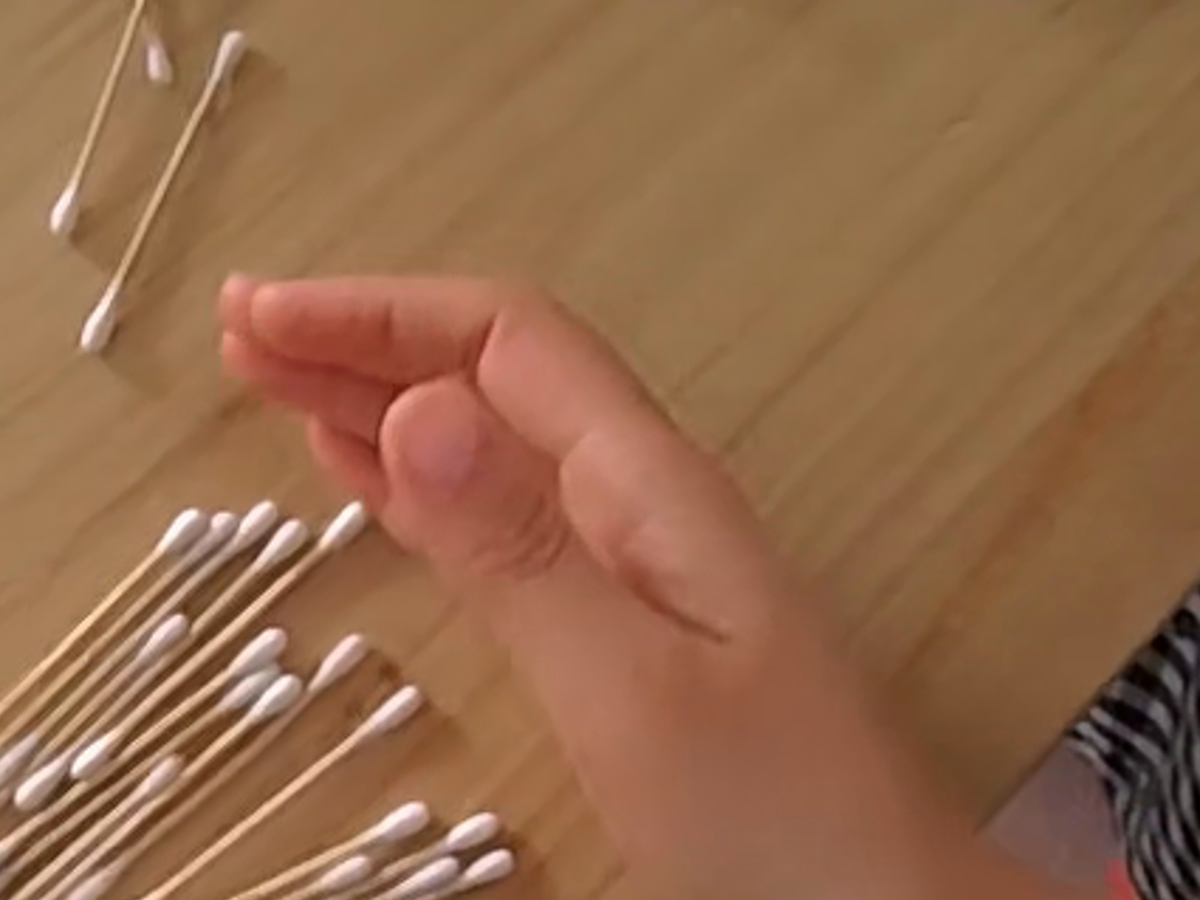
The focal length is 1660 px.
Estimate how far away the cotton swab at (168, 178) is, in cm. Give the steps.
Endpoints: (243, 32), (87, 355)
True span ≈ 6.9 cm
Span in the image = √((243 - 87)² + (355 - 32)²) = 359 px
Depth = focal length · true span / span in the image = 1660 · 6.9 / 359 = 31.9 cm
